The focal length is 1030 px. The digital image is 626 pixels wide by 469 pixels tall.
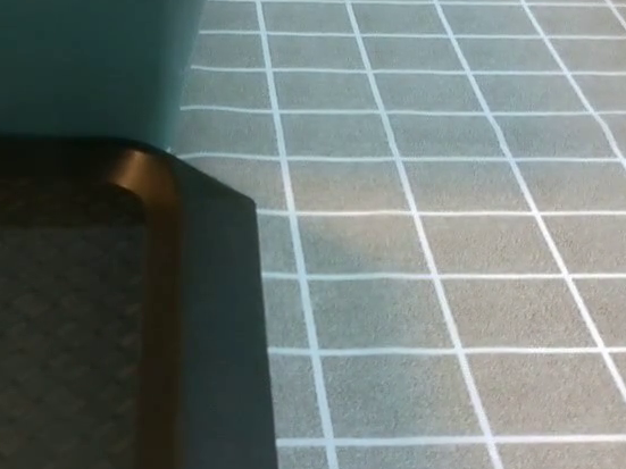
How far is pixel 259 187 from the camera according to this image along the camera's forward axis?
1.404 feet

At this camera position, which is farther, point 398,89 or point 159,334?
point 398,89

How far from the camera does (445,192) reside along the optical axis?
0.436 meters

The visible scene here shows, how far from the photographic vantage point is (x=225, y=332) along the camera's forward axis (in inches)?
12.18

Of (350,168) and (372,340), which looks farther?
(350,168)

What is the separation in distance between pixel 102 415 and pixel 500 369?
0.134 meters

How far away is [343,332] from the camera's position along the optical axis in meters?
0.365

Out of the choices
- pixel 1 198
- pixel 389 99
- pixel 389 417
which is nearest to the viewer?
pixel 389 417

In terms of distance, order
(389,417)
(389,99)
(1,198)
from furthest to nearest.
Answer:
(389,99)
(1,198)
(389,417)

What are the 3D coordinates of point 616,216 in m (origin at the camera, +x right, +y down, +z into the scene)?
(0.126, -0.007, 0.431)

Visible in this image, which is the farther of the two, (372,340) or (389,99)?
(389,99)

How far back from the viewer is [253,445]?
0.272 metres

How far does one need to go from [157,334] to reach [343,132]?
164 millimetres

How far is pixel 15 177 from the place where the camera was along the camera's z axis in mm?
413

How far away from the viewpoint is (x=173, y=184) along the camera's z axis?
386 millimetres

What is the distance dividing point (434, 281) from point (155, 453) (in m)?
0.137

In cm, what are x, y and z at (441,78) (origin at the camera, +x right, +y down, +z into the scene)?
(6.4, -7.7, 52.0)

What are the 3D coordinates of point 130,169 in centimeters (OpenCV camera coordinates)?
(-7.3, -2.6, 41.4)

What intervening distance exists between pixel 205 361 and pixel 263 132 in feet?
0.607

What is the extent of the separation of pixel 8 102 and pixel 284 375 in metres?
0.159

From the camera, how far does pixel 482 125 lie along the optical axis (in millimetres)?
484

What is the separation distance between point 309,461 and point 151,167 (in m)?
0.146

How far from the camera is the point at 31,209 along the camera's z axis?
1.310 feet
